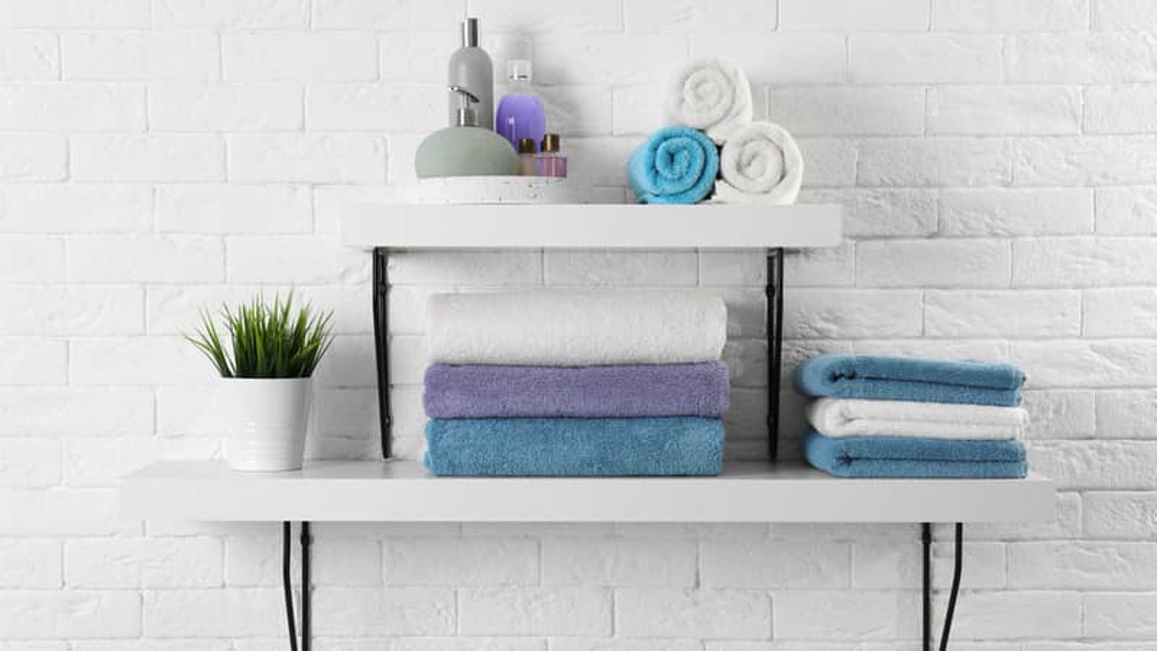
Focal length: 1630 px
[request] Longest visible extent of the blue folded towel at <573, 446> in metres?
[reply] 0.4 m
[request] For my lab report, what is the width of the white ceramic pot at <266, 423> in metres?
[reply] 0.1 m
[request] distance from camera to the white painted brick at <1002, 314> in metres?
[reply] 2.2 m
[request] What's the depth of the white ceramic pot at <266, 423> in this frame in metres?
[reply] 2.0 m
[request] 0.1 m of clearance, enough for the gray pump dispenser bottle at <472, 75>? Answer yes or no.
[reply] yes
